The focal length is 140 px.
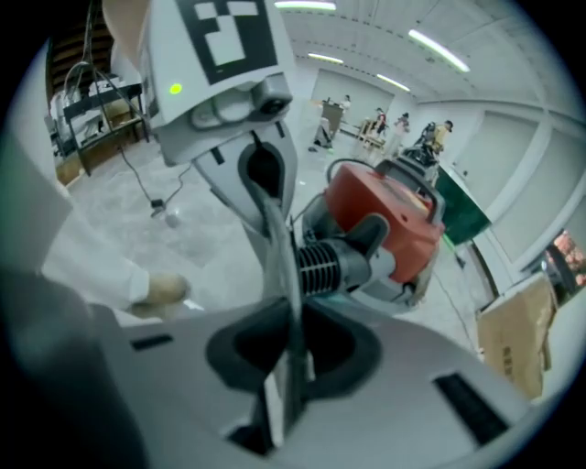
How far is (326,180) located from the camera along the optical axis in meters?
1.17

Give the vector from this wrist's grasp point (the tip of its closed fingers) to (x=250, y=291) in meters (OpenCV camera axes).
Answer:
(-0.158, 0.167, 0.350)

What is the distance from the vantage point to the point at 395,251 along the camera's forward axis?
0.452 feet

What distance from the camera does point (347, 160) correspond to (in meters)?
1.83

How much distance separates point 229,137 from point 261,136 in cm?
3.0

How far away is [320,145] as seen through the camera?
207.6 centimetres

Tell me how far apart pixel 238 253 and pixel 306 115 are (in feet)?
3.78

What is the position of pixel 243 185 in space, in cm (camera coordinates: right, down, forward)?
(-4.5, -3.8, 10.9)

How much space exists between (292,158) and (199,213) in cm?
68.5

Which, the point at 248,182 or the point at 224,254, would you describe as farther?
the point at 224,254

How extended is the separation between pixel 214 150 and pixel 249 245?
52.3 centimetres

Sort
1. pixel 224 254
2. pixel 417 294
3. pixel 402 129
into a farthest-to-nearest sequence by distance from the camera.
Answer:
pixel 402 129 → pixel 224 254 → pixel 417 294

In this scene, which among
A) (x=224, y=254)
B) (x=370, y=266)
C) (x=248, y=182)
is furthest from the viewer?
(x=224, y=254)

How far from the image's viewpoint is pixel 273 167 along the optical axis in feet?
0.43

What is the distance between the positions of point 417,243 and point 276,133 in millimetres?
191

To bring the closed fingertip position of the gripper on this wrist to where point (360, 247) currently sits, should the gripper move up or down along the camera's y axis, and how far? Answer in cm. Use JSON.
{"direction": "up", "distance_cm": 3.4}

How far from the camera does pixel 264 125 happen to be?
10.1 centimetres

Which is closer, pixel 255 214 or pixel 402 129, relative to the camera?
pixel 255 214

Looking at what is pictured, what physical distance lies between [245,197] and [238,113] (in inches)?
2.62

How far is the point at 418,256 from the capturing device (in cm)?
13.0

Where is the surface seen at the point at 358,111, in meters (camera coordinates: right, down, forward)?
(2.792, -5.362, 4.713)

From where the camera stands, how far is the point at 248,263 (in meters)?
0.52

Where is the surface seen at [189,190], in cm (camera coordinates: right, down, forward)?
(-66.0, -24.4, 70.5)

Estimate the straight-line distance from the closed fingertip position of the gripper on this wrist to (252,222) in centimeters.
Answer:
7.4

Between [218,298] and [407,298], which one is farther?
[218,298]

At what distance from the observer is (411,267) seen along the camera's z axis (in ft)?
0.46

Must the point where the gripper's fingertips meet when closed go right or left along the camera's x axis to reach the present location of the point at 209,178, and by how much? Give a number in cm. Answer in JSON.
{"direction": "left", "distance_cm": 5.7}
